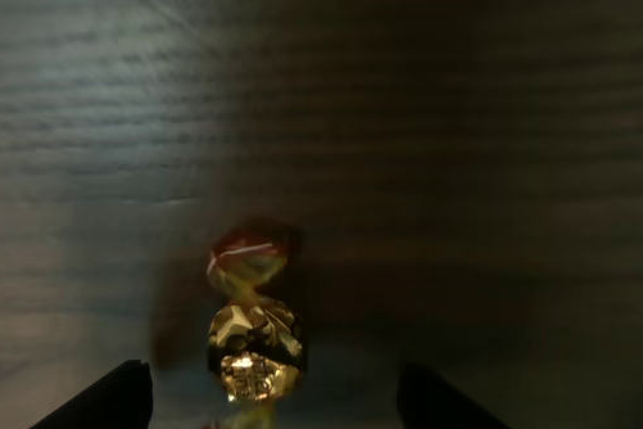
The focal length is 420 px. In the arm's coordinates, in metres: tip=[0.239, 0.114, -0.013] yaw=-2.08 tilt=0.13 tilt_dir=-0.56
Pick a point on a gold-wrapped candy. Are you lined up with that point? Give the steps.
Gold-wrapped candy: at (253, 337)
Going straight down, the gripper lands at: (281, 364)
Error right in the picture ≈ -0.006 m
Error up in the picture ≈ 0.013 m
Picture right, in the arm's axes = (cos(yaw), sin(yaw)) = (cos(-2.08), sin(-2.08)) = (-0.487, -0.873)
Picture up, in the arm's axes = (-sin(yaw), cos(yaw)) = (0.873, -0.487)
Move = error right * picture right + error up * picture up = -0.006 * (-0.487, -0.873) + 0.013 * (0.873, -0.487) = (0.014, -0.001) m
Goal = tip + move = (0.239, 0.114) + (0.014, -0.001) = (0.253, 0.113) m
Distance to move = sqrt(0.014^2 + (-0.001)^2) = 0.014 m
Lined up (within 0.02 m)? 0.014 < 0.02, so yes
